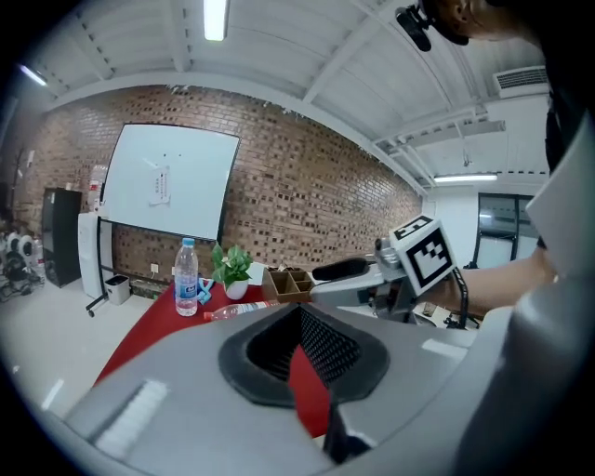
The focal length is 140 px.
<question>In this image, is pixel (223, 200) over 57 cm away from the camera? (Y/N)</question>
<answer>Y</answer>
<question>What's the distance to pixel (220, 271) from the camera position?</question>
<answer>39.9 cm</answer>
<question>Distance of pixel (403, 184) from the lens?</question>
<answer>244.4 cm</answer>
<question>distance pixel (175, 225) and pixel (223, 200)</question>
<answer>45.1 cm</answer>
